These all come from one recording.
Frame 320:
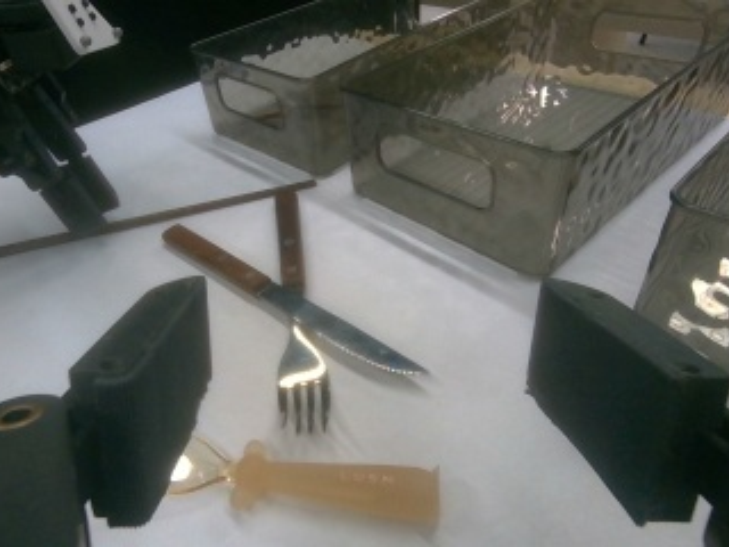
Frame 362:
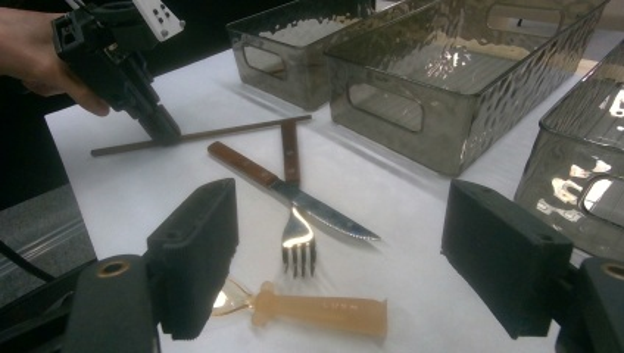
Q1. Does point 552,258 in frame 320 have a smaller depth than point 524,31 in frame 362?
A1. Yep

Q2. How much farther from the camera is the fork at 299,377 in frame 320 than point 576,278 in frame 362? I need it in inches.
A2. 6.8 inches

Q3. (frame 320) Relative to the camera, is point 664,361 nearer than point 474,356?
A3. Yep

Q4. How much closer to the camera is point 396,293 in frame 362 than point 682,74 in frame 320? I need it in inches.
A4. 3.2 inches

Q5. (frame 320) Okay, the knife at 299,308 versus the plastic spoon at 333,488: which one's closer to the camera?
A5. The plastic spoon

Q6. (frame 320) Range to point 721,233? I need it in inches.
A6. About 7.3 inches

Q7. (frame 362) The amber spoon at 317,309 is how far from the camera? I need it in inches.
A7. About 7.3 inches

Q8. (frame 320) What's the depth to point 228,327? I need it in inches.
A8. About 10.4 inches

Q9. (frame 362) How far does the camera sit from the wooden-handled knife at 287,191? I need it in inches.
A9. About 10.5 inches

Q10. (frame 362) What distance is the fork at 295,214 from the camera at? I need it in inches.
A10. About 10.1 inches

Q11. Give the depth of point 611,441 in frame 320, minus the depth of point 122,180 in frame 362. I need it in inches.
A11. -9.3 inches

